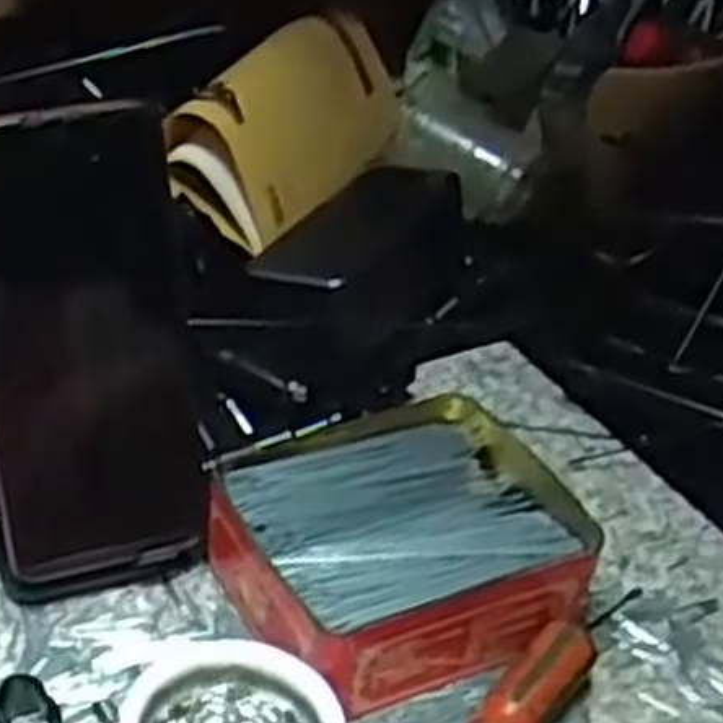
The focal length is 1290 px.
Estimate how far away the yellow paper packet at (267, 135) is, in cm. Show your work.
Opposite edges: (176, 198), (374, 44)
True size ≈ 12.8 cm
Size in the image = √((374 - 176)² + (198 - 44)²) = 251 px
Distance from the camera = focal length · true size / size in the image = 1290 · 12.8 / 251 = 65.8 cm
